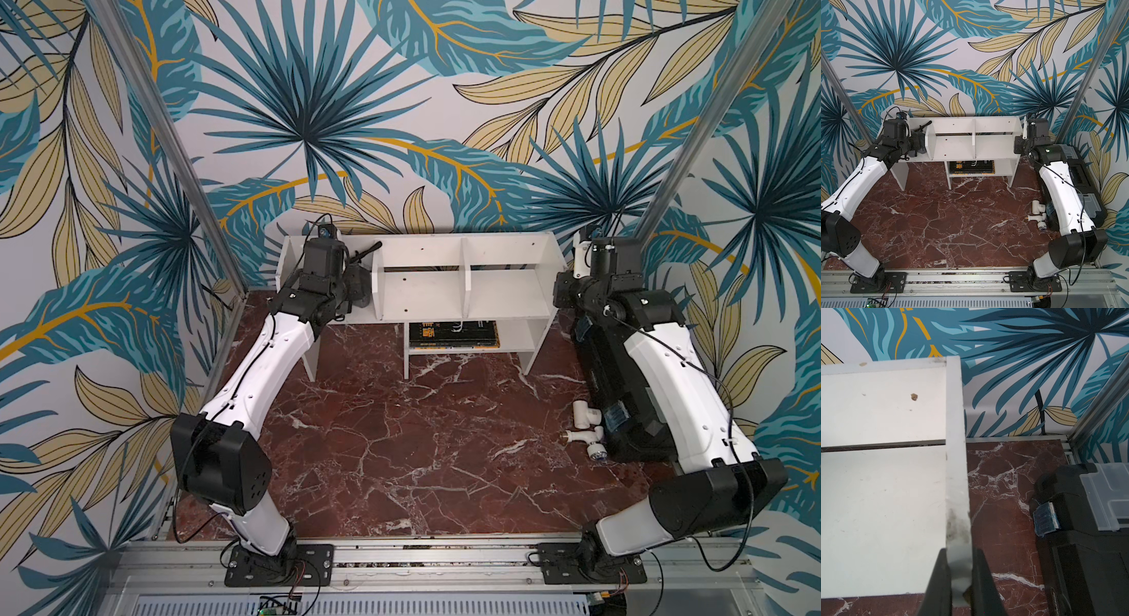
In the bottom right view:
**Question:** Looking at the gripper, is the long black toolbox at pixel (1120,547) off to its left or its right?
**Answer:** Pretty sure it's right.

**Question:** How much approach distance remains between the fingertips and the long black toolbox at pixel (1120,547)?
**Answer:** Looks like 95 millimeters.

